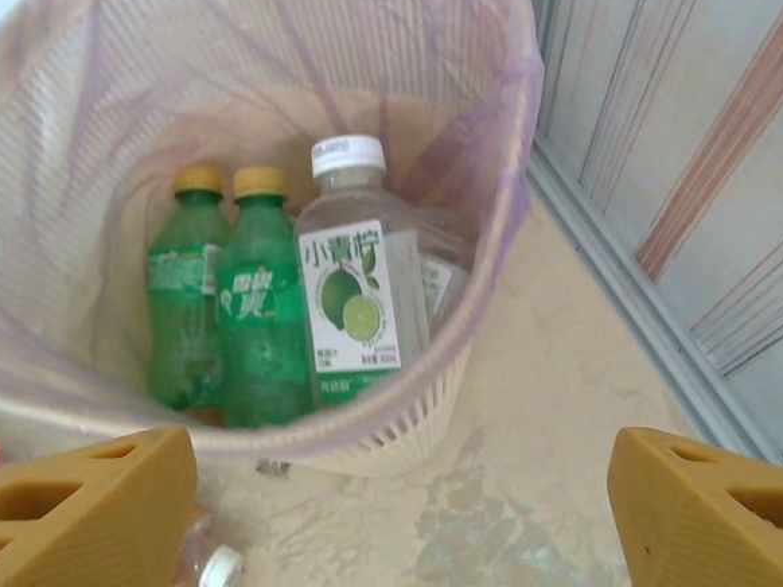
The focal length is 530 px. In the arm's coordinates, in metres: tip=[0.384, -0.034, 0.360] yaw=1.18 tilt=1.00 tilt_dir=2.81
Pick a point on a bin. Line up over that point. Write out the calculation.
Bin: at (502, 197)
Going straight down, the gripper lands at: (450, 541)
Error right in the image ≈ 0.028 m
Error up in the image ≈ 0.087 m
Image right, in the arm's axes = (cos(yaw), sin(yaw)) = (cos(1.18), sin(1.18)) = (0.381, 0.925)
Image up, in the arm's axes = (-sin(yaw), cos(yaw)) = (-0.925, 0.381)
Move = error right * image right + error up * image up = 0.028 * (0.381, 0.925) + 0.087 * (-0.925, 0.381) = (-0.070, 0.059) m
New position = tip + move = (0.384, -0.034) + (-0.070, 0.059) = (0.314, 0.025) m
Length of the move = sqrt((-0.070)^2 + 0.059^2) = 0.092 m
Lined up before moving (within 0.02 m)? 0.092 >= 0.02, so no
